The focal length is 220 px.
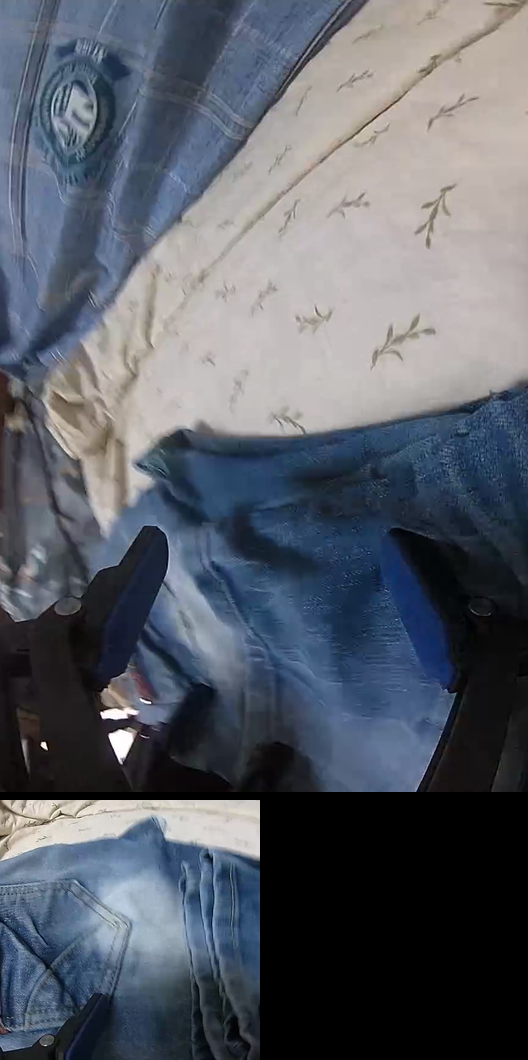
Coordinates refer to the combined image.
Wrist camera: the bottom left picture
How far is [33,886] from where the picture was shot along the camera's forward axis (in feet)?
0.515

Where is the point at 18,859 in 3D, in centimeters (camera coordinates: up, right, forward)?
(6.3, -10.6, 17.3)

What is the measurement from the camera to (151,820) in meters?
0.187

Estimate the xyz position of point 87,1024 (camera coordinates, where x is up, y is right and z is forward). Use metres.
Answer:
(-0.041, -0.021, 0.089)

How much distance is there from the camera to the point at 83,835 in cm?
28.0

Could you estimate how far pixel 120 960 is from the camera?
0.141 m

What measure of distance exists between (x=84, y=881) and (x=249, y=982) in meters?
0.138

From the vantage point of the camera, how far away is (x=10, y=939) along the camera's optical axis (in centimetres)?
12.8

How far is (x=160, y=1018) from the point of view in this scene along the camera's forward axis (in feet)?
0.389

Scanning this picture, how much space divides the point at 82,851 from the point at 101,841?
0.020 meters

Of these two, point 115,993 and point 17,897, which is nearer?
point 115,993

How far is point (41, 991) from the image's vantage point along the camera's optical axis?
11.6 centimetres

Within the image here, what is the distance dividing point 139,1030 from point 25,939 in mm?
92

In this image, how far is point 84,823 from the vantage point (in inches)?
12.24

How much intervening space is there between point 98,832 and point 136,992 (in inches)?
9.03

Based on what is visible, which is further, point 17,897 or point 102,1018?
point 17,897

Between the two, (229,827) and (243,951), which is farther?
(229,827)
